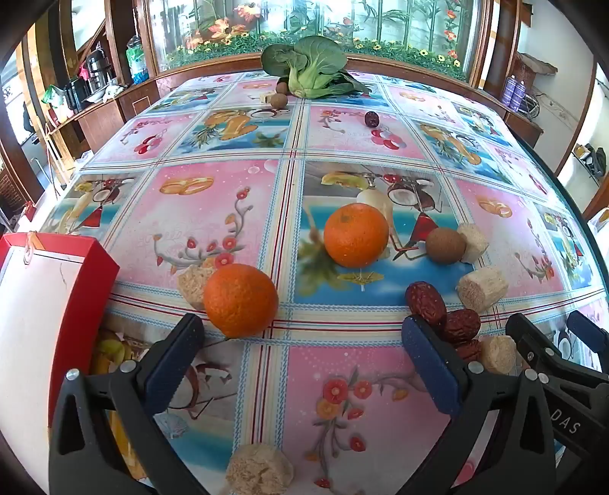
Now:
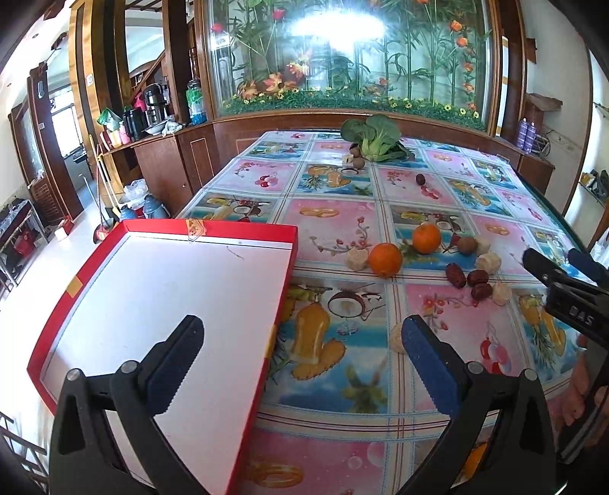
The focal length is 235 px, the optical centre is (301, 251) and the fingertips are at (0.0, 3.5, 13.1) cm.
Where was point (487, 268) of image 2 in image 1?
[479, 303]
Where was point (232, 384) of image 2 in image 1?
out of view
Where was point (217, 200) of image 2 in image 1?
[85, 184]
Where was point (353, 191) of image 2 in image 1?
[254, 142]
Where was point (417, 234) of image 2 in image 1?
[333, 228]
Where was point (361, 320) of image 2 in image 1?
[190, 417]
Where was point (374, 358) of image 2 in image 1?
[205, 484]
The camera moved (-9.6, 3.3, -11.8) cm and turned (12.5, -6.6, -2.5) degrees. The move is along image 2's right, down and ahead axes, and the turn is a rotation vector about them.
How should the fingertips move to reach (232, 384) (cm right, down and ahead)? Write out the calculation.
Match in image 1: out of view, so can't triangulate
Depth ≈ 13.6 cm
Right of the camera ≈ -4.7 cm
Down from the camera ≈ 9.0 cm
From the fingertips = (right, down, depth) - fingertips = (-4.7, 9.0, 13.6) - (0.0, 3.5, 13.1) = (-4.7, 5.5, 0.5) cm
Is that point where the fingertips would close? no
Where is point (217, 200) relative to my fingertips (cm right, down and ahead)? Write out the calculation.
Match in image 1: (85, 184)
Lens distortion: too large to triangulate
Depth ≈ 33.2 cm
Right of the camera ≈ -12.7 cm
Down from the camera ≈ -7.7 cm
From the fingertips = (right, down, depth) - fingertips = (-12.7, -7.7, 33.2) - (0.0, 3.5, 13.1) = (-12.7, -11.2, 20.1) cm
Is that point where the fingertips would close? no
